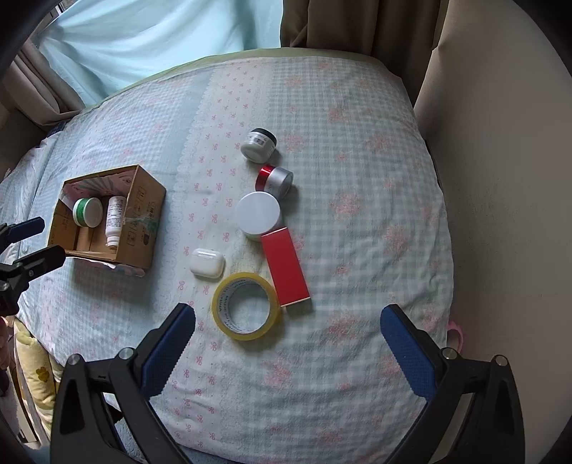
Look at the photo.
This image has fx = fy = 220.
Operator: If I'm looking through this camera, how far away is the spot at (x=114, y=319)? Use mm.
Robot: 327 mm or so.
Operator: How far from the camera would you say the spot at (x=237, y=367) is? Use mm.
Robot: Roughly 294 mm.
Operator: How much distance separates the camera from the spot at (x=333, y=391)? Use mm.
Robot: 270 mm, roughly.
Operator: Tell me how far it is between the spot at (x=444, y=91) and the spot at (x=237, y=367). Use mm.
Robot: Around 854 mm.
